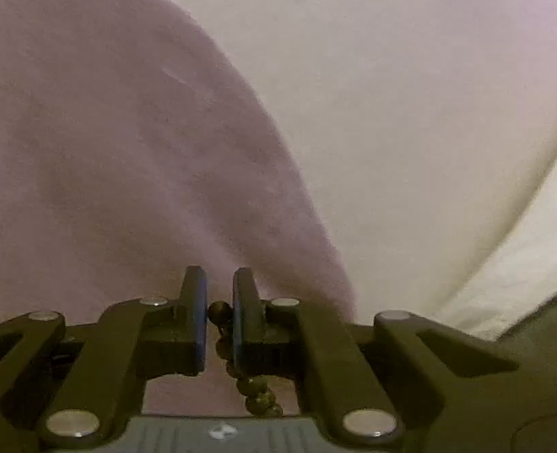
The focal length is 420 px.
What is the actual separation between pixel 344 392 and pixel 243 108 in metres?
0.285

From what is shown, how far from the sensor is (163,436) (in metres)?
0.059

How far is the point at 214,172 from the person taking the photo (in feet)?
1.067

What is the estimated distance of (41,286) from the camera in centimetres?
26.6

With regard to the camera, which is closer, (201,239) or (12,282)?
(12,282)

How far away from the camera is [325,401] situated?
0.069 m

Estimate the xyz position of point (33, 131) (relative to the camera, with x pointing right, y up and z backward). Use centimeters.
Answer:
(-14.9, 5.5, -24.3)

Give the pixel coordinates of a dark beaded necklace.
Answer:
(254, 394)

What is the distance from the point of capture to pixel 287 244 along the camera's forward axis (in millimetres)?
373

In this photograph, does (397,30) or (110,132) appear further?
(397,30)

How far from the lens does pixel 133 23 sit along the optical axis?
0.880 ft

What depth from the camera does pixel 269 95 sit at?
1.184 feet

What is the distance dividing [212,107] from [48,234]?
5.72 inches

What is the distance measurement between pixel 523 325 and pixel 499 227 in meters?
0.238

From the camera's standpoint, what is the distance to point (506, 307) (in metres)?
0.440

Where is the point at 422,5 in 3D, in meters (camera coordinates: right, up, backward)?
(0.163, 0.230, -0.431)

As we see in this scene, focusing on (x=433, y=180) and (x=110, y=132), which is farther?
(x=433, y=180)

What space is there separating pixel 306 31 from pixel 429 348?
1.104 feet
